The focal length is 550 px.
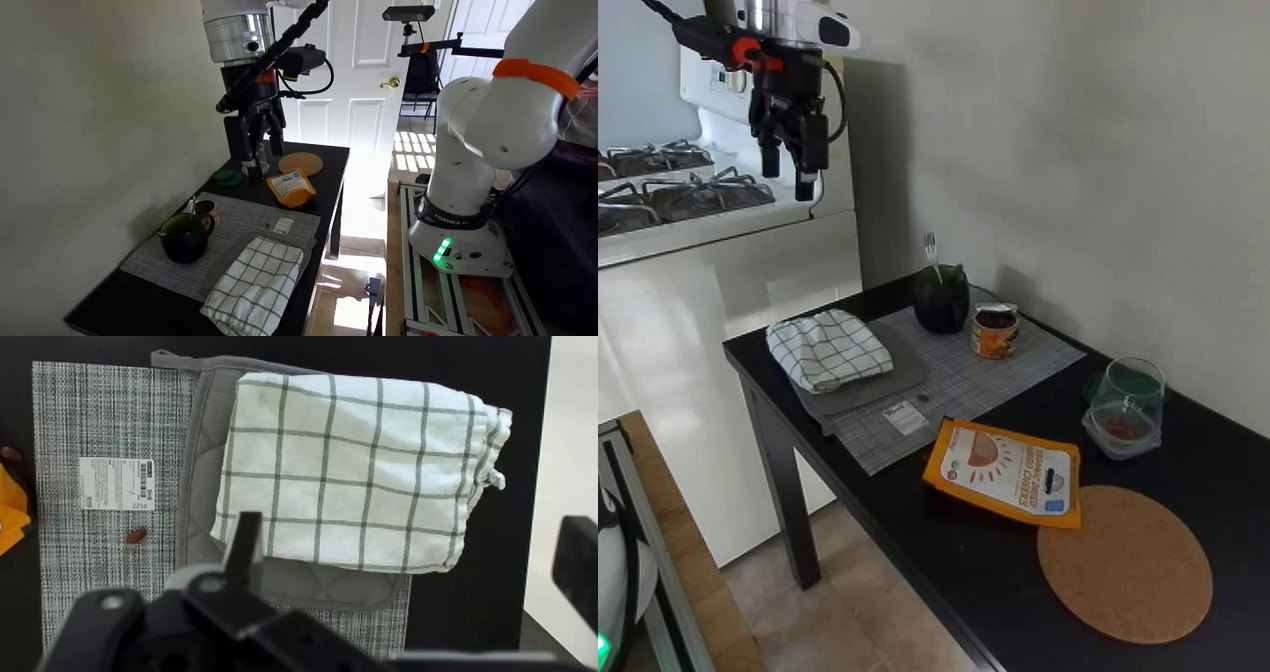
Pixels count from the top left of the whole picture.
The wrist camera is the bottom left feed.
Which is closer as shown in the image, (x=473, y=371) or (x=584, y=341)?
(x=473, y=371)

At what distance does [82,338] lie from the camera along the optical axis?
432mm

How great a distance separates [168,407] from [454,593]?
1.029ft

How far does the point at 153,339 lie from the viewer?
0.437 m

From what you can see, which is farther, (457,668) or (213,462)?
(213,462)

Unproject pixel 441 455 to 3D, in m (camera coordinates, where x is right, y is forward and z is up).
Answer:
(0.119, 0.452, 0.040)

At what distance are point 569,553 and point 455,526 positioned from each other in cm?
32.2

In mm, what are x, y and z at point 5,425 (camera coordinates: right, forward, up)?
(-240, 447, 64)

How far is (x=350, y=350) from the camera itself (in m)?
0.452

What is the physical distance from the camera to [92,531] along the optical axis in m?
0.472

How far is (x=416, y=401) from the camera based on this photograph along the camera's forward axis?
0.443m

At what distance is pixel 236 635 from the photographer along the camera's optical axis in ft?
0.322

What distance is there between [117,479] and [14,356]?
4.95 inches

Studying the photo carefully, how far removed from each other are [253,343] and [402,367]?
128mm

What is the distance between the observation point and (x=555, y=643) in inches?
26.23

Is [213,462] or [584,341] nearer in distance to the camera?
[213,462]

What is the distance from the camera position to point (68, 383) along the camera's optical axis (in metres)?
0.440
